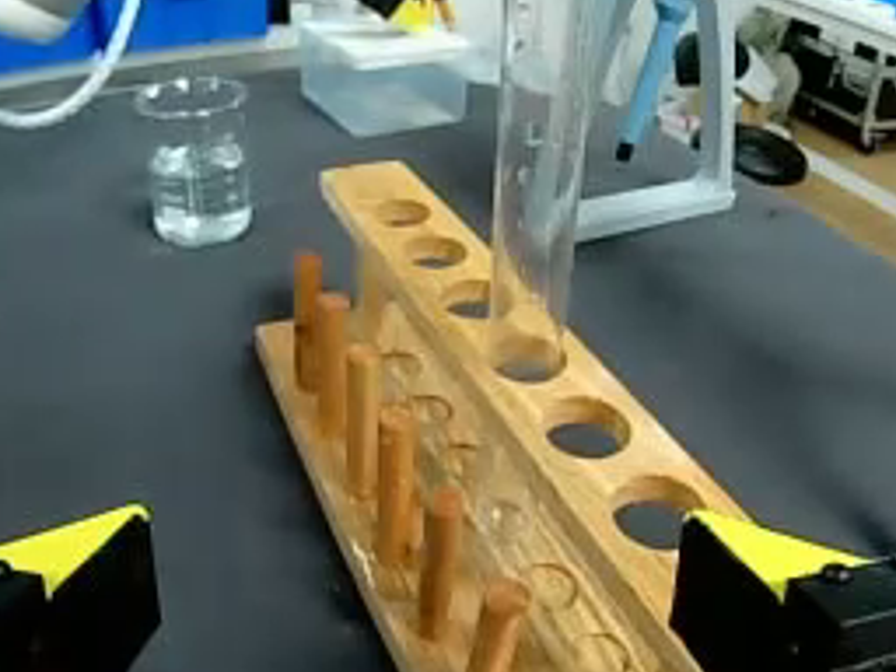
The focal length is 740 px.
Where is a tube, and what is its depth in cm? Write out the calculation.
Pixel: (551, 75)
Opposite edges: (503, 122), (590, 125)
Apparent size = √((590 - 503)² + (125 - 122)²) = 87 px
Real size ≈ 2.0 cm
Distance from the camera = focal length · real size / apparent size = 740 · 2.0 / 87 = 17.0 cm
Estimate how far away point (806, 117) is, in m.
3.101
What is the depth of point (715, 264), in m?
0.411
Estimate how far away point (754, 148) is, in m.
1.733
